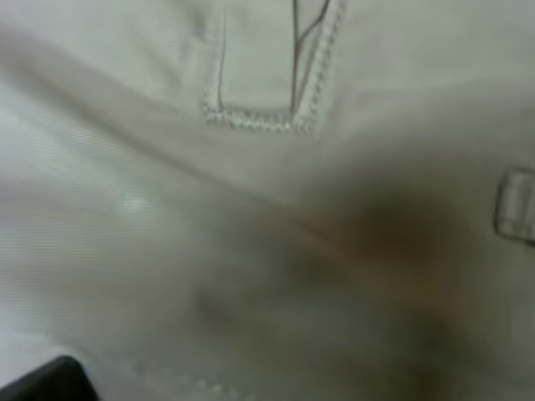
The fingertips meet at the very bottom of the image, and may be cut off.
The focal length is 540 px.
The displacement from the fingertips to the cloth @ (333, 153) in the end-effector frame is 0 mm right, 33 mm up and 28 mm forward.
